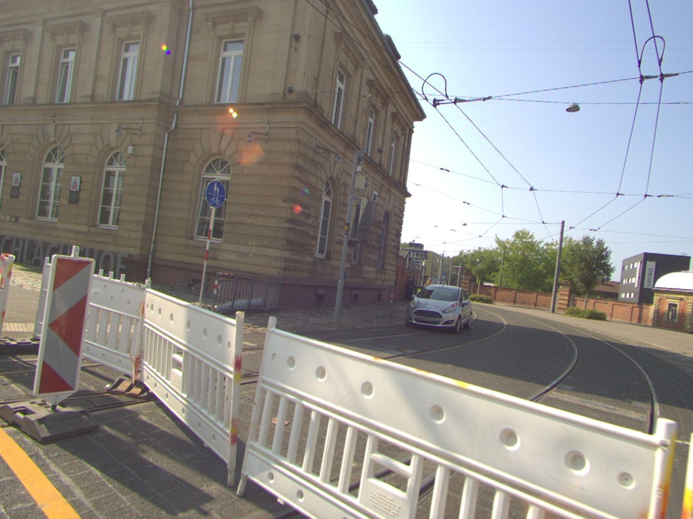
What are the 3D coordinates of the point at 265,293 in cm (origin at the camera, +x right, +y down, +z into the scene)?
(-240, 98, 1272)

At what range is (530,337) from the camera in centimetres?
1471

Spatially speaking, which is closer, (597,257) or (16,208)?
(16,208)

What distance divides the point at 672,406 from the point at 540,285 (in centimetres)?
5733

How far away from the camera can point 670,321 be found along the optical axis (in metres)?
37.0

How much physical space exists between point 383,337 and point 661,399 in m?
5.36

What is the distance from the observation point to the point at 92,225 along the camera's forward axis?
50.3 ft

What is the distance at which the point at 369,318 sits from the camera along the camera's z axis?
44.1ft

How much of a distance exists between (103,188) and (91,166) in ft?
2.63

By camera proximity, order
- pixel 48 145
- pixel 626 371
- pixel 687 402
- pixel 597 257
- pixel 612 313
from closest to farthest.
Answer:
pixel 687 402
pixel 626 371
pixel 48 145
pixel 597 257
pixel 612 313

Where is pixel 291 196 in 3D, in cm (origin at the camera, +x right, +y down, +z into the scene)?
(-163, -179, 1272)

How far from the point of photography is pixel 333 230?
52.0 ft

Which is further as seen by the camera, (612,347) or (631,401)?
(612,347)

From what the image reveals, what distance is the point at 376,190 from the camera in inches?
759

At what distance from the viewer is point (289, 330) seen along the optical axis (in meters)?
9.43

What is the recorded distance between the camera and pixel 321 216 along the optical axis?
15.3m

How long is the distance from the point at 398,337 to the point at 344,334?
1.51 metres

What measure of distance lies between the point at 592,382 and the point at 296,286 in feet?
27.3

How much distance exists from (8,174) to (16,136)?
1.47 metres

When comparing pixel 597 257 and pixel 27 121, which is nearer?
pixel 27 121

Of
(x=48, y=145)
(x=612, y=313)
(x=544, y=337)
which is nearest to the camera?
(x=544, y=337)

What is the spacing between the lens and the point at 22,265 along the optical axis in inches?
590

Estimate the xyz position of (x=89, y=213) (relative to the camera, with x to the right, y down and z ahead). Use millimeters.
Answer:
(-9161, -1571, 15268)
